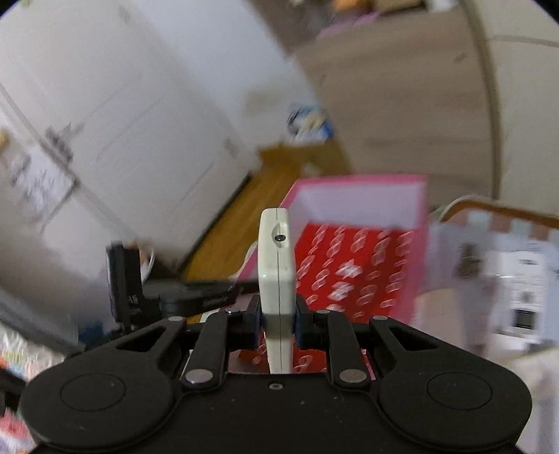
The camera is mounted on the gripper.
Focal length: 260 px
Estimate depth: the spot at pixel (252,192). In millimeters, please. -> 1454mm, roughly.
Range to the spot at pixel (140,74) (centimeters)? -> It's roughly 98.2cm from the lens.
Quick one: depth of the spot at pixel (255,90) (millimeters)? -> Depth: 1148mm.
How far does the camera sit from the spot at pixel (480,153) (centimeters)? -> Approximately 44.9cm.
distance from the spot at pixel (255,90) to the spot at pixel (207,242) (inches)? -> Around 32.7in, point to point.
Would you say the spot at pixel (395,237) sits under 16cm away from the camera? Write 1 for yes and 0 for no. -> 0
